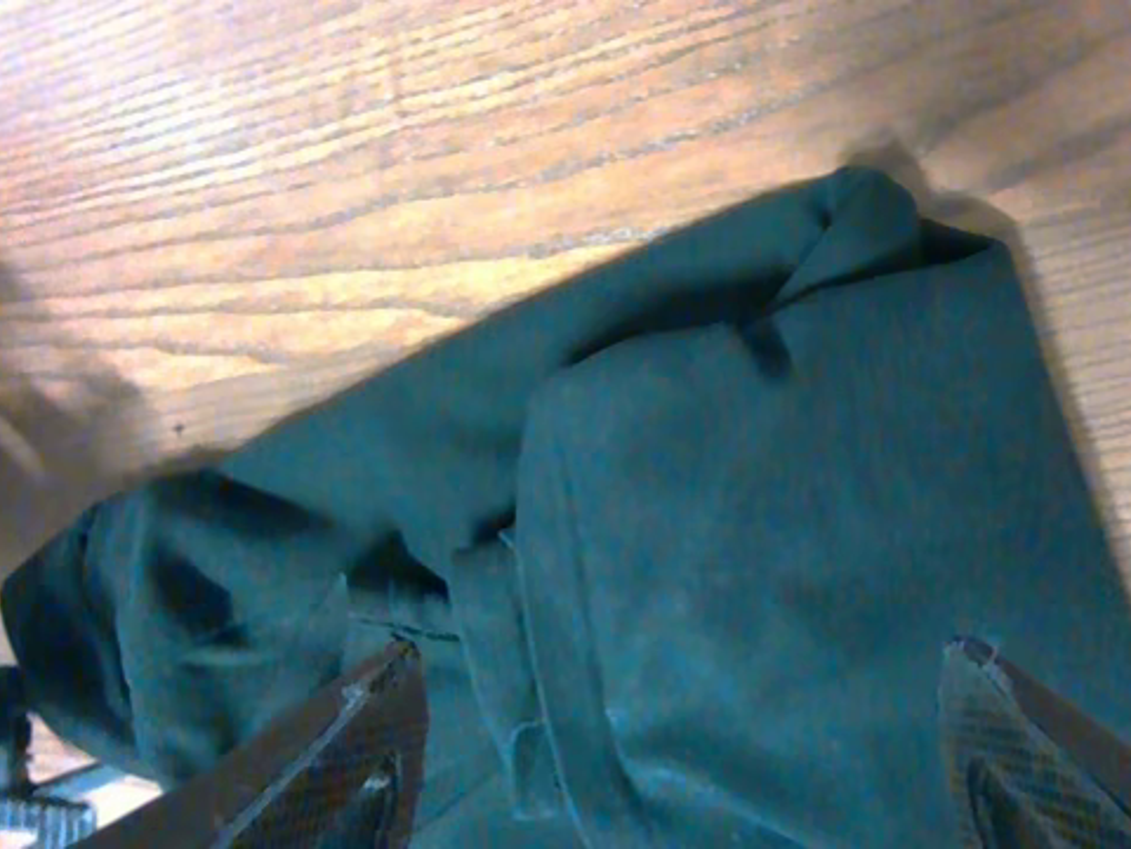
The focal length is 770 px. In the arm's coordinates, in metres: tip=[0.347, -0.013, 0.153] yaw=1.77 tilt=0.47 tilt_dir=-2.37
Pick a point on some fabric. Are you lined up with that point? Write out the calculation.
Fabric: at (781, 543)
Going straight down, the gripper lands at: (809, 516)
Error right in the image ~ -0.009 m
Error up in the image ~ -0.008 m
Image right, in the arm's axes = (cos(yaw), sin(yaw)) = (cos(1.77), sin(1.77)) = (-0.198, 0.980)
Image up, in the arm's axes = (-sin(yaw), cos(yaw)) = (-0.980, -0.198)
Move = error right * image right + error up * image up = -0.009 * (-0.198, 0.980) + (-0.008) * (-0.980, -0.198) = (0.010, -0.007) m
Target = tip + move = (0.347, -0.013) + (0.010, -0.007) = (0.357, -0.020) m
Distance to move = sqrt(0.010**2 + (-0.007)**2) = 0.012 m
Lined up (within 0.02 m)? 0.012 < 0.02, so yes
